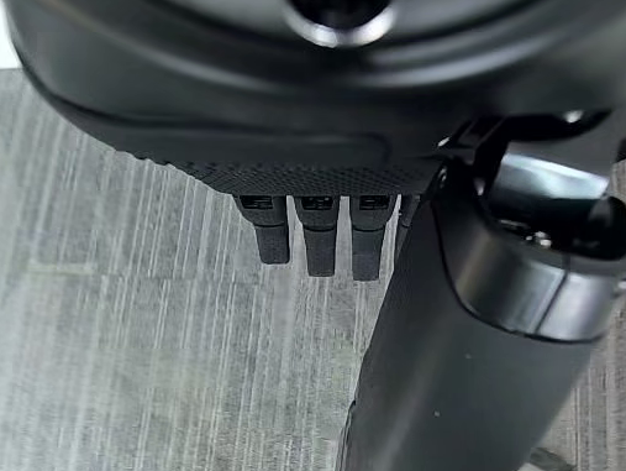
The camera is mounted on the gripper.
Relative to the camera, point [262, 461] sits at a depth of 21.5 inches.
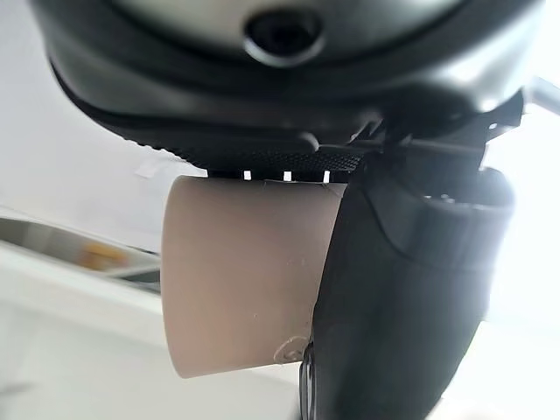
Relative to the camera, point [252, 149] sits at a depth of 2.8 inches.
